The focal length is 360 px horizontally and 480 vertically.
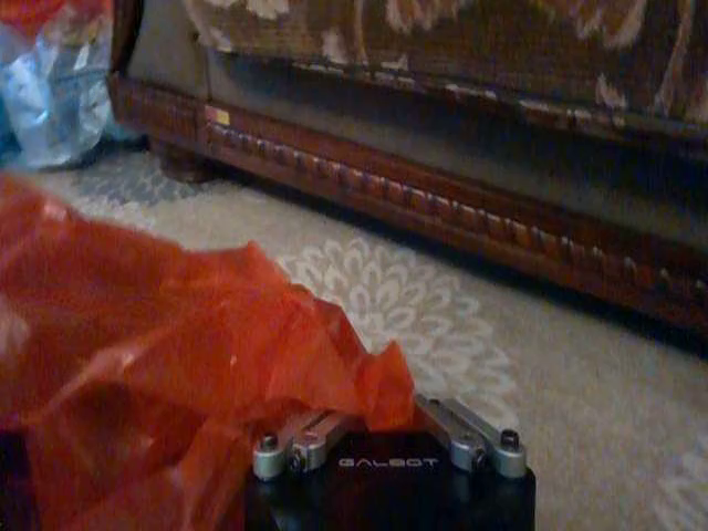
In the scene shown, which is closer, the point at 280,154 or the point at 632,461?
the point at 632,461

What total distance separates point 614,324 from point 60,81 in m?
1.15

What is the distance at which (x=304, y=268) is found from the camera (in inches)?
25.74

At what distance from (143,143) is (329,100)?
592 millimetres

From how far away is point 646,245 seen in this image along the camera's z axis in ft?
1.57

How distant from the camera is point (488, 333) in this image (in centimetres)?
57.7

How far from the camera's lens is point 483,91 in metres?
0.41

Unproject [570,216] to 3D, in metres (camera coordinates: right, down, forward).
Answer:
(0.301, -0.059, 0.505)

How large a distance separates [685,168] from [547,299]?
250 millimetres

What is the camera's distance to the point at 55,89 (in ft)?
2.50

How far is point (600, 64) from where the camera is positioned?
0.35 metres

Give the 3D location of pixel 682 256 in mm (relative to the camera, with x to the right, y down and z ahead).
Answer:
(426, -16, 468)

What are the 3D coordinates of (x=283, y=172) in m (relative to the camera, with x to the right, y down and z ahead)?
(-0.137, -0.139, 0.667)

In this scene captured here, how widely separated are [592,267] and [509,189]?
0.14m

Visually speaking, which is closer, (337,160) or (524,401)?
(524,401)

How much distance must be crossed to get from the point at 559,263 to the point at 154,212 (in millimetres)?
747

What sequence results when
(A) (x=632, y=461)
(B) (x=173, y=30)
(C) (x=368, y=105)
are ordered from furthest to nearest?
(B) (x=173, y=30) → (C) (x=368, y=105) → (A) (x=632, y=461)

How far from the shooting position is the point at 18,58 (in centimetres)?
75.0

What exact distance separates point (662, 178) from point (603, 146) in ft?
0.24

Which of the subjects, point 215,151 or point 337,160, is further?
point 215,151

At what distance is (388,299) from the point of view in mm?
620

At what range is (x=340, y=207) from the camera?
2.606 feet

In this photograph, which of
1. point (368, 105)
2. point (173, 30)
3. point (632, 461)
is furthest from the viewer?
point (173, 30)
